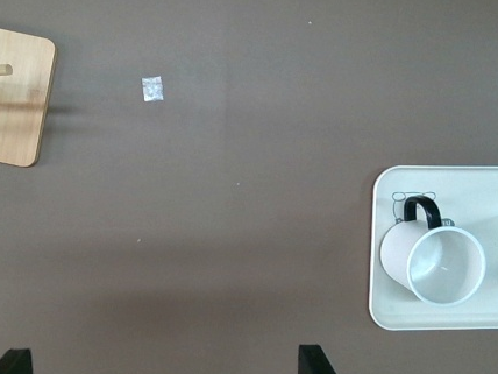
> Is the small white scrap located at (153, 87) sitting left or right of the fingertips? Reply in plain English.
The side of the gripper that the small white scrap located at (153, 87) is on is the left.
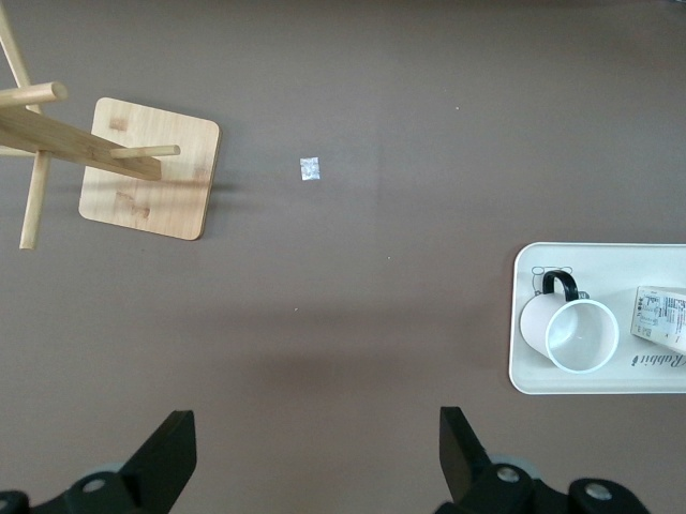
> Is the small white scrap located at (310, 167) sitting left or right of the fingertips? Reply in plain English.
The side of the gripper that the small white scrap located at (310, 167) is on is the left.
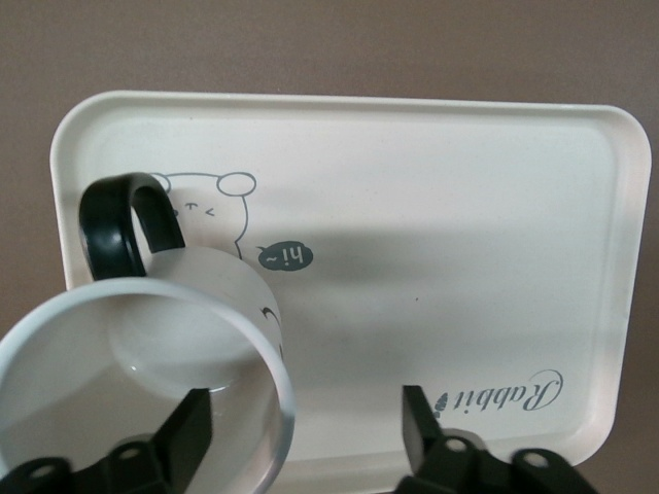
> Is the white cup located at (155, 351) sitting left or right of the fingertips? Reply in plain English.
The side of the gripper that the white cup located at (155, 351) is on is the left.
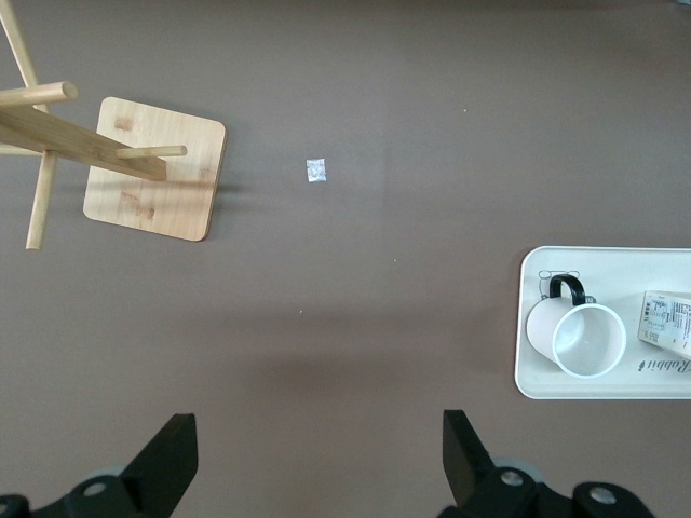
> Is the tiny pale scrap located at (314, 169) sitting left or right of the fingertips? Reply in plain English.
The side of the gripper that the tiny pale scrap located at (314, 169) is on is the left.
